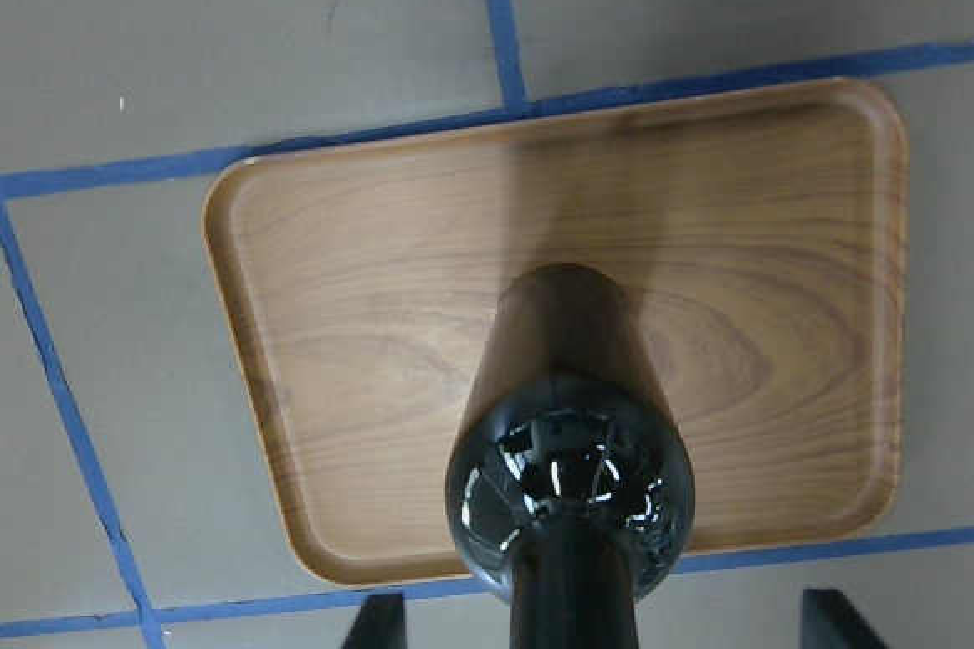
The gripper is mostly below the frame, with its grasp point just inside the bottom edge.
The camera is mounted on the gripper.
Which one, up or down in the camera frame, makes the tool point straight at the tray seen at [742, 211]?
Move the hand up.
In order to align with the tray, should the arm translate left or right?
Right, as far as I can tell.
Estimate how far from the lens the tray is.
Looks like 0.347 m.
